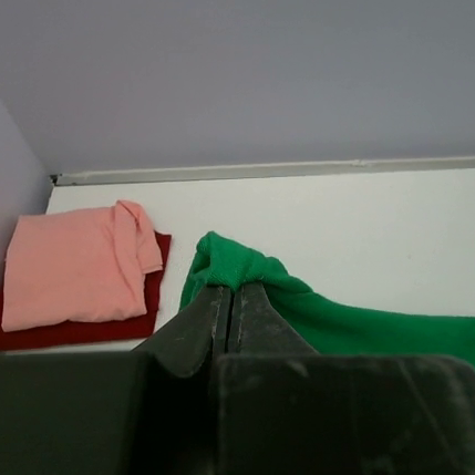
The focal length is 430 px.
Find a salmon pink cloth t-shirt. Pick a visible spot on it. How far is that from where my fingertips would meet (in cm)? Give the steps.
Where the fingertips would meet: at (238, 274), depth ≈ 14.9 cm
Salmon pink cloth t-shirt: at (79, 265), depth ≈ 67.5 cm
Forward = object depth - fingertip depth = 67.5 - 14.9 = 52.6 cm
Right of the fingertips ≈ -27.0 cm
Down from the fingertips ≈ 4.2 cm
Straight-line distance = √(forward² + right² + down²) = √(52.6² + (-27.0)² + 4.2²) = 59.3 cm
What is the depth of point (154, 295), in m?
0.685
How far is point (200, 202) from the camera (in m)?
0.808
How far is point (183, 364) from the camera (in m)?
0.071
